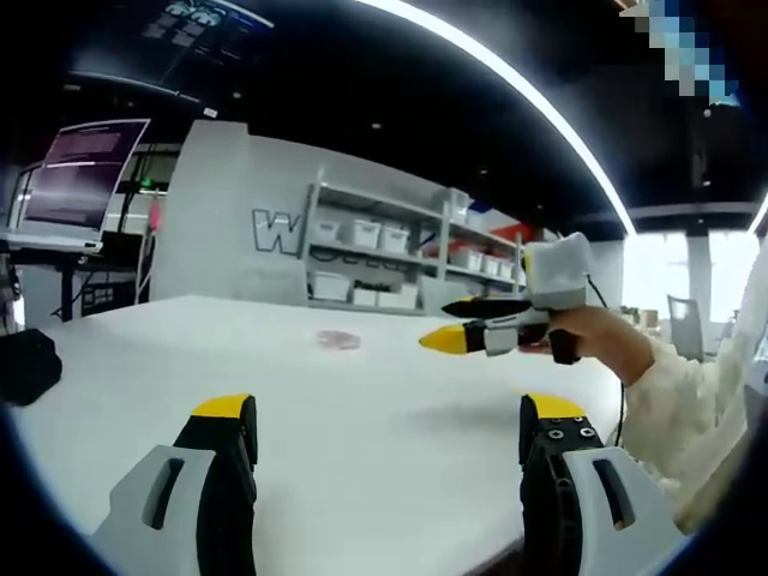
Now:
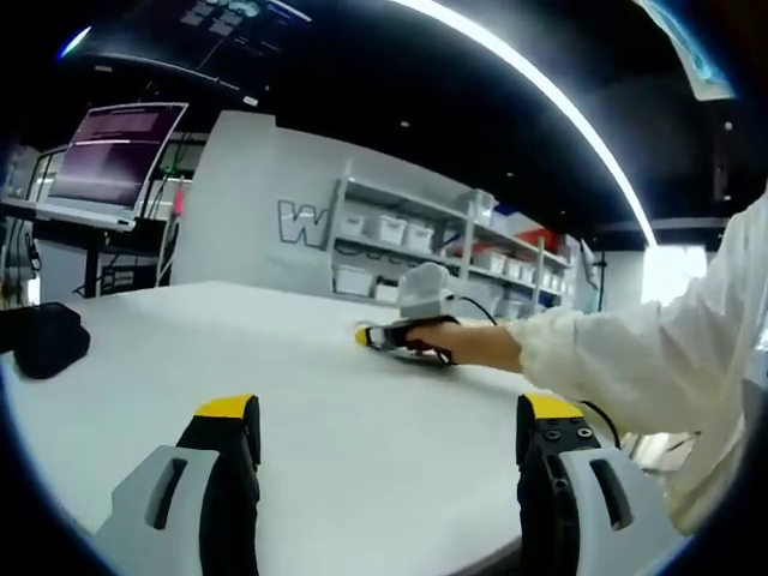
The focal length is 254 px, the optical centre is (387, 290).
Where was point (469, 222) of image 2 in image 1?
[445, 221]
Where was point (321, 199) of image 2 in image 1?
[295, 206]
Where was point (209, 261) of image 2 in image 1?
[186, 274]
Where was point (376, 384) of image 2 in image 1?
[363, 393]
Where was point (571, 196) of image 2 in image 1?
[546, 189]
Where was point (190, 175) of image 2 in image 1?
[164, 187]
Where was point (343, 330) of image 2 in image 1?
[322, 338]
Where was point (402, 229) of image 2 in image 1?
[377, 232]
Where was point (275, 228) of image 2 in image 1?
[250, 237]
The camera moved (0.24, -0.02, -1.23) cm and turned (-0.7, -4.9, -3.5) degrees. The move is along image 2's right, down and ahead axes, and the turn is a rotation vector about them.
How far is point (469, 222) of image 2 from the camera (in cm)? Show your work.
Same point in image 1: (445, 221)
Lens distortion: small
With the camera's turn undone = (445, 221) rotated by (0.7, 4.9, 3.5) degrees = (473, 220)
Disparity in x = 473 - 469 = 4 px, too small to triangulate
Depth by eye ~ 219.0 cm
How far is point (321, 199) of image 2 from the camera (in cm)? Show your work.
Same point in image 1: (295, 206)
Lens distortion: too large to triangulate
Depth by eye ~ 250.7 cm
